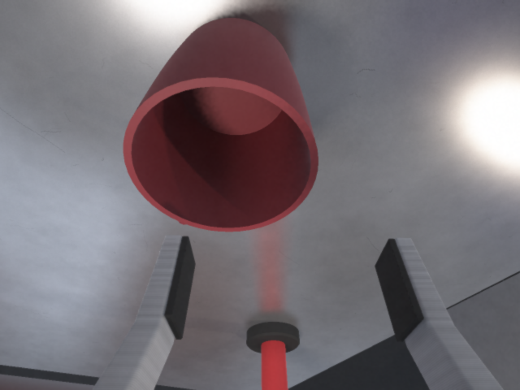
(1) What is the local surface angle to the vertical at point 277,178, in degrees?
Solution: 2
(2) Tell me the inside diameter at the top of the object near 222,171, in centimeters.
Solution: 8.6
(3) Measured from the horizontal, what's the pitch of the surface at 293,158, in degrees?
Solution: 88
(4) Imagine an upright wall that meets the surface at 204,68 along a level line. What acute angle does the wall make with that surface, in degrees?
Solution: 0
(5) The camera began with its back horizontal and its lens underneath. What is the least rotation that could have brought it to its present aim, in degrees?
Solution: 44
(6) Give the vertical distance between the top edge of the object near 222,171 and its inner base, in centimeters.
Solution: 9.2
